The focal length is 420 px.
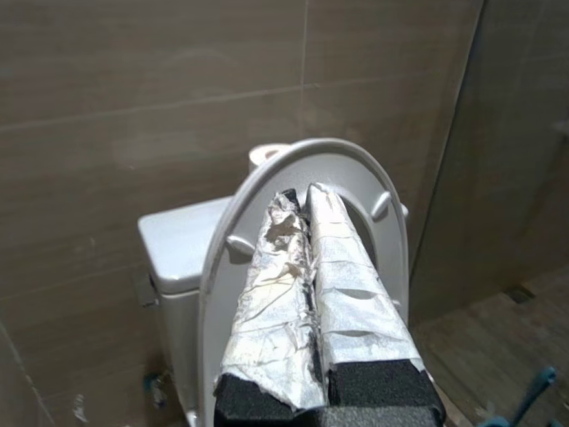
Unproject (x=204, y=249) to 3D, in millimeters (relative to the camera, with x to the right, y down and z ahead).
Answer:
(-123, 55, 630)

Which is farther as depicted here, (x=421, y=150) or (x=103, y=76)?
(x=421, y=150)

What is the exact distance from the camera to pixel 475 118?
883 mm

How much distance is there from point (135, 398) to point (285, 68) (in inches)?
34.80

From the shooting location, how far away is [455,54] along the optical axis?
0.896m

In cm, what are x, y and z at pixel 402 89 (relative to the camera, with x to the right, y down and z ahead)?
(24.3, -25.6, 89.2)

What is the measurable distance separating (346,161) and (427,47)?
1.460ft

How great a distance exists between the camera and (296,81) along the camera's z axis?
0.780 m

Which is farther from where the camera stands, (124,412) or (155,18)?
(124,412)

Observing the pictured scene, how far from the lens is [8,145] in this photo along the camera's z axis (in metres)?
0.620

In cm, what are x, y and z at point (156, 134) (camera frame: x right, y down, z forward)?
(-22.3, -13.7, 71.9)

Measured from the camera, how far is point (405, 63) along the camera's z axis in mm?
864

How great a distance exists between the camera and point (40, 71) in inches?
23.16

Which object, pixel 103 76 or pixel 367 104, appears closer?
pixel 103 76

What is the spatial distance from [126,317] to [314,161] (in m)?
0.604

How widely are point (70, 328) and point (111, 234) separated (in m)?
0.244

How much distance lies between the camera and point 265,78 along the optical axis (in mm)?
751

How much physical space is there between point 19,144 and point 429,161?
33.00 inches

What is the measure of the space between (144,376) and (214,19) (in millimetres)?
841

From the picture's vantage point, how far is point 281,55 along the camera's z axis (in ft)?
2.429

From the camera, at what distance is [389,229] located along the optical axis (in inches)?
26.84
